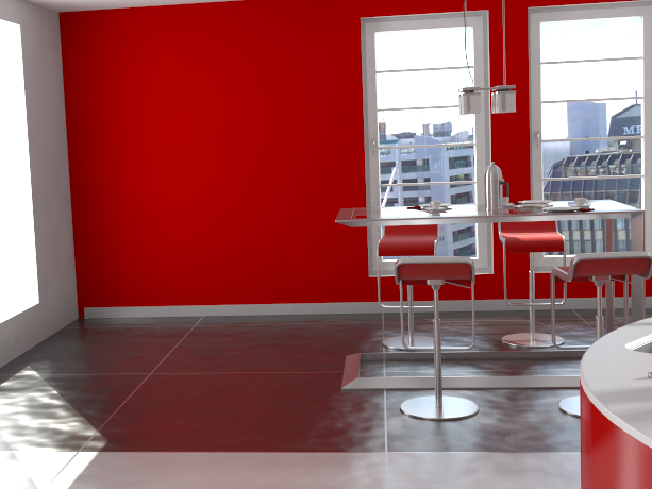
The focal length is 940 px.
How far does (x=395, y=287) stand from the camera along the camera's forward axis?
7.83 meters

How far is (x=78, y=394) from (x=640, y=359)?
3.85 meters

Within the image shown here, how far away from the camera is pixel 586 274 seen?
4862mm

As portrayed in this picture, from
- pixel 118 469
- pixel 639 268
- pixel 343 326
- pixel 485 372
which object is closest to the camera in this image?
pixel 118 469

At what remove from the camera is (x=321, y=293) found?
786 cm

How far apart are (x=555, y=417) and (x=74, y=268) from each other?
4.52 m

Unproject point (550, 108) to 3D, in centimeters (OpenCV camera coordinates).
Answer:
(179, -109, 770)

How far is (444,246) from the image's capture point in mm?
7886

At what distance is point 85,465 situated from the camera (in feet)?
14.4

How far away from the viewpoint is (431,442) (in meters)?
4.62

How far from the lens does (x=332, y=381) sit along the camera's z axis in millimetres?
5772

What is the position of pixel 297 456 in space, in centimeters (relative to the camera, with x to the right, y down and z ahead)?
(-14, 100, 446)

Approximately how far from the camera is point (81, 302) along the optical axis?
799 cm

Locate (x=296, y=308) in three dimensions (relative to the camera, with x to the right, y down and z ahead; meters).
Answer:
(-0.25, 0.54, 7.87)

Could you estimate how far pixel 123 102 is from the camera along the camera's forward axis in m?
7.76

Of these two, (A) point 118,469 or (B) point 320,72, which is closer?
(A) point 118,469

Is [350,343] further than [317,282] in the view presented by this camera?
No

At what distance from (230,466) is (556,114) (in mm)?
4559

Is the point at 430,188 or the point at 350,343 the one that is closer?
the point at 350,343

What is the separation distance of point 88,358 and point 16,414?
4.24 ft

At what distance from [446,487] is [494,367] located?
205cm

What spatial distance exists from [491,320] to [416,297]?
0.69m

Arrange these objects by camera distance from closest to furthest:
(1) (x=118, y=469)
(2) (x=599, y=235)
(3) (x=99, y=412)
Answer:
(1) (x=118, y=469)
(3) (x=99, y=412)
(2) (x=599, y=235)
